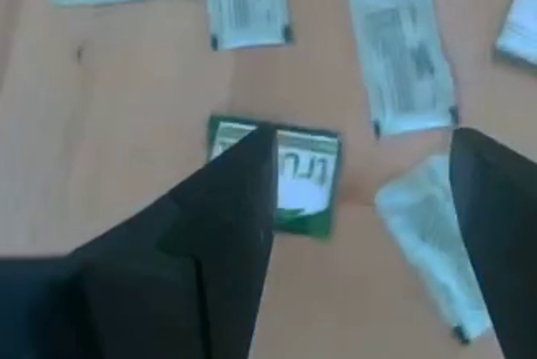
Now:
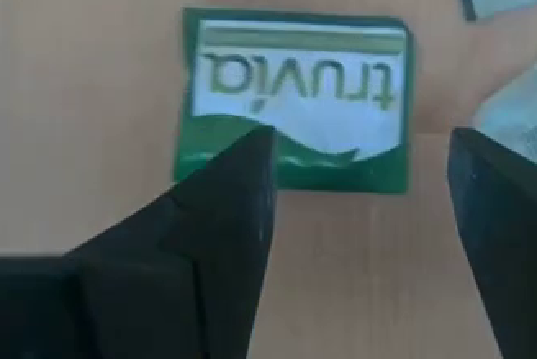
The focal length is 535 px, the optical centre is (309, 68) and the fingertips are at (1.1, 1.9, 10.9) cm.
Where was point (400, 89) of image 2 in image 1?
[331, 174]
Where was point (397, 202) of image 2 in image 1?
[323, 245]
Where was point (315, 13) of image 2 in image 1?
[287, 125]
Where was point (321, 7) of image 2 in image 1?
[291, 121]
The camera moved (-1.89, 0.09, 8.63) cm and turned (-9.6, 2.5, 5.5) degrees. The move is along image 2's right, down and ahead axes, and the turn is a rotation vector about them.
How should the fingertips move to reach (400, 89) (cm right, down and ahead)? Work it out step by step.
Same point in image 1: (331, 174)
Lens distortion: small
With the camera's turn undone = (331, 174) rotated by (9.6, -2.5, -5.5) degrees = (313, 82)
Disparity in x = 313 − 400 = -87 px
Pixels from centre = 313 − 309 = 4 px
Depth = (focal length × move right − pixels from centre × move ahead) ÷ disparity = (535 × (-1.89) − 4 × 8.63) ÷ (-87) = (-1011.15 − 34.52) ÷ (-87) = -1045.67 ÷ (-87) = 12.0 cm
Right of the camera = (x − centre x) × depth ÷ focal length = (400 − 309) × 12.0 ÷ 535 = 2.0 cm
Down from the camera = (y − centre y) × depth ÷ focal length = (89 − 68) × 12.0 ÷ 535 = 0.5 cm
From the fingertips = (right, down, depth) − fingertips = (2.0, 0.5, 12.0) − (1.1, 1.9, 10.9) = (0.9, -1.4, 1.1) cm
Would closing now pinch that exact spot? maybe
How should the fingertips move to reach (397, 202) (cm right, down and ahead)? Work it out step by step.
Same point in image 1: (323, 245)
Lens distortion: small
With the camera's turn undone = (323, 245) rotated by (9.6, -2.5, -5.5) degrees = (312, 149)
Disparity in x = 312 − 397 = -85 px
Pixels from centre = 312 − 309 = 3 px
Depth = (focal length × move right − pixels from centre × move ahead) ÷ disparity = (535 × (-1.89) − 3 × 8.63) ÷ (-85) = (-1011.15 − 25.89) ÷ (-85) = -1037.04 ÷ (-85) = 12.2 cm
Right of the camera = (x − centre x) × depth ÷ focal length = (397 − 309) × 12.2 ÷ 535 = 2.0 cm
Down from the camera = (y − centre y) × depth ÷ focal length = (202 − 68) × 12.2 ÷ 535 = 3.1 cm
From the fingertips = (right, down, depth) − fingertips = (2.0, 3.1, 12.2) − (1.1, 1.9, 10.9) = (0.9, 1.2, 1.3) cm
Would closing now pinch that exact spot? maybe
